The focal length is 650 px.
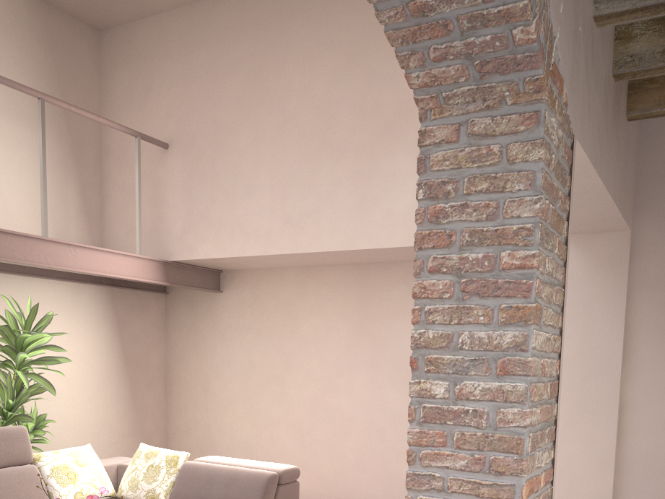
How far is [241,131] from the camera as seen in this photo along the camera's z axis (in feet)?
18.5

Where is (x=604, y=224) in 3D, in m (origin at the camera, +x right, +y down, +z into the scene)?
(1.53, -0.14, 3.80)

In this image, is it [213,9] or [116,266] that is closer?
[116,266]

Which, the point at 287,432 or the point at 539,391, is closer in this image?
the point at 539,391

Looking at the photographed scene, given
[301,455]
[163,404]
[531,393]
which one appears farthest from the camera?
[163,404]

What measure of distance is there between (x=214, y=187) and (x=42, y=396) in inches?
88.4

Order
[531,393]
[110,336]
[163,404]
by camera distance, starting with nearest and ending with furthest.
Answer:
[531,393] → [110,336] → [163,404]

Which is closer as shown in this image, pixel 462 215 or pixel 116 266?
pixel 462 215

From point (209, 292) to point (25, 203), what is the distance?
1.70 m

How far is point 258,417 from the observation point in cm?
600

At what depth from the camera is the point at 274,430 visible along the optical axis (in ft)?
19.4

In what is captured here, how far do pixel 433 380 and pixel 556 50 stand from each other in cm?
103

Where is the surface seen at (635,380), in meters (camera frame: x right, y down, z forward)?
(1.83, 0.76, 3.84)

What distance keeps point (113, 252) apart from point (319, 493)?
8.66ft

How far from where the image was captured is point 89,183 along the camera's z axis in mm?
6262

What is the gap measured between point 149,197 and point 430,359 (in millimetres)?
4485

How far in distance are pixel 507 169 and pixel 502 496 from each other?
983mm

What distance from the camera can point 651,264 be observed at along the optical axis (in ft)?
12.9

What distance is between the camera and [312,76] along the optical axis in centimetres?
535

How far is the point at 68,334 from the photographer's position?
5719 mm

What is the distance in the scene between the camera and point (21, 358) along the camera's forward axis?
4549 millimetres

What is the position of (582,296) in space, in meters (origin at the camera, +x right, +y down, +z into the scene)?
(1.52, 0.28, 4.02)

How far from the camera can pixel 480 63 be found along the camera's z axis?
2.04 metres
